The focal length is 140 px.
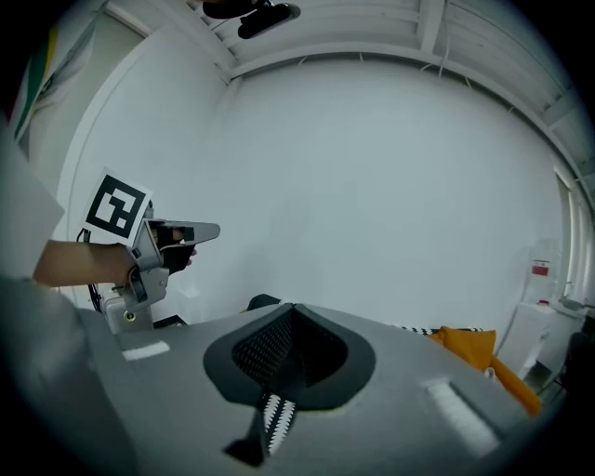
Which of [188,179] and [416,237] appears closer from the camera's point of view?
[416,237]

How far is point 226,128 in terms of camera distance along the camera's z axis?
947 mm

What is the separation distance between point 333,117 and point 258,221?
80.5 centimetres

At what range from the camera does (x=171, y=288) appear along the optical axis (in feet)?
3.115

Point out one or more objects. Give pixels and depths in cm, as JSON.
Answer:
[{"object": "backpack", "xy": [264, 301], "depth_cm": 73.5}]

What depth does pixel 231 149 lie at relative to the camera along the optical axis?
0.912m

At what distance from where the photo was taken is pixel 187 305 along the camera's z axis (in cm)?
98.1

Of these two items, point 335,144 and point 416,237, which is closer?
point 416,237

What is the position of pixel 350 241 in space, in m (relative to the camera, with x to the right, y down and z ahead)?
(0.259, 0.026, 0.667)

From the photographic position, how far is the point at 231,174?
35.23 inches

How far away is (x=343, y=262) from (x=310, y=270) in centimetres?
17.0

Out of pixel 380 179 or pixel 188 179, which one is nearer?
pixel 380 179

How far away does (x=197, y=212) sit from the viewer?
3.207 feet

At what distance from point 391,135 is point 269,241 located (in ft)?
3.097

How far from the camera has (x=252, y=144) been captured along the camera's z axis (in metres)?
0.864

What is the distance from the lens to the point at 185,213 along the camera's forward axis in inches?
39.57

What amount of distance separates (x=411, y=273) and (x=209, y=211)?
1.322 metres

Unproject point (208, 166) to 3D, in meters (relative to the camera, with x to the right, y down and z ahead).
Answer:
(-0.723, -0.564, 0.967)
